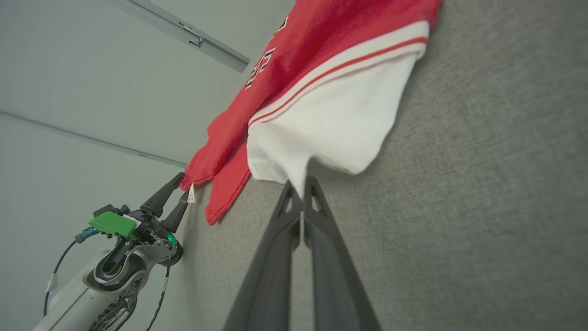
Please give distance of pixel <235, 50> from pixel <93, 308>. [centimetres]
68.9 cm

Pick the farther one: pixel <200, 19> or pixel <90, 317>.
pixel <200, 19>

does pixel <237, 228> sit further than 10 cm away from the lens
yes

What is the range offset of pixel <235, 50> behind pixel <379, 156>, in centimetres?
58.1 cm

